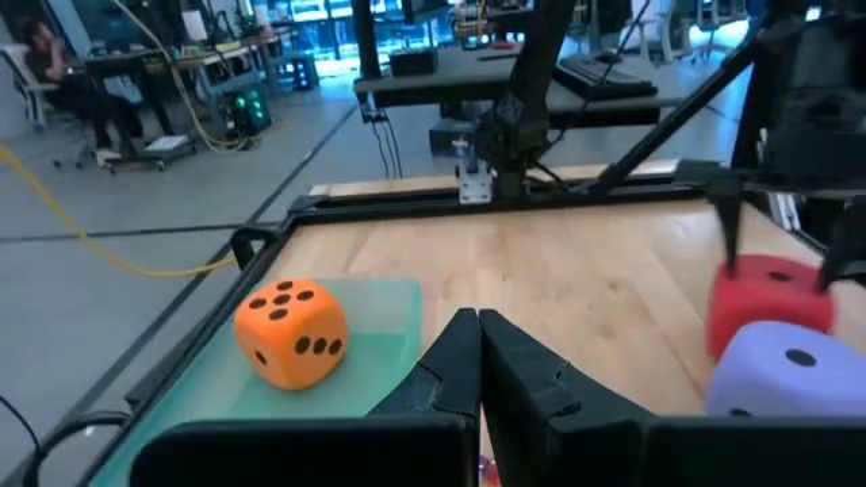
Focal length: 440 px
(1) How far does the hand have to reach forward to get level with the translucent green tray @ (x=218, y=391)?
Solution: 23.1 cm.
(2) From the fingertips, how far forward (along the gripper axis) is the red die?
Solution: It's 22.5 cm.
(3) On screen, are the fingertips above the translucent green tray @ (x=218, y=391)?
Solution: Yes.
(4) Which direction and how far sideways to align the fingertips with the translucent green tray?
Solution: That's 21.0 cm left.
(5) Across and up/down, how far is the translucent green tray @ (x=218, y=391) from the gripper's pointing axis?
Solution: It's 21.0 cm left and 20.3 cm down in the gripper's frame.
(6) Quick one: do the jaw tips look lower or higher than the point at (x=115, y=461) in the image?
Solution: The jaw tips are higher in the image.
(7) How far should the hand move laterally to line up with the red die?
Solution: 26.3 cm right or so.
